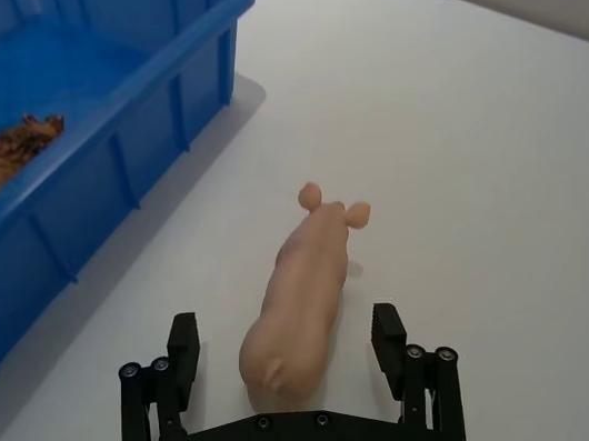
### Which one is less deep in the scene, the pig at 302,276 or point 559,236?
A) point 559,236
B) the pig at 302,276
B

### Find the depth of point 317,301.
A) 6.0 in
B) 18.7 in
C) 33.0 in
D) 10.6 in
A

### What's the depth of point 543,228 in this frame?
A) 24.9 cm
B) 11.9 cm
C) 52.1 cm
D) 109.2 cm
A

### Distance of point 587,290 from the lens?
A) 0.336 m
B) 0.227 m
B

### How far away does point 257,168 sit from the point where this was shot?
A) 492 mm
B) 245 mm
B

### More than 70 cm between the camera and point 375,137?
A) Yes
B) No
B

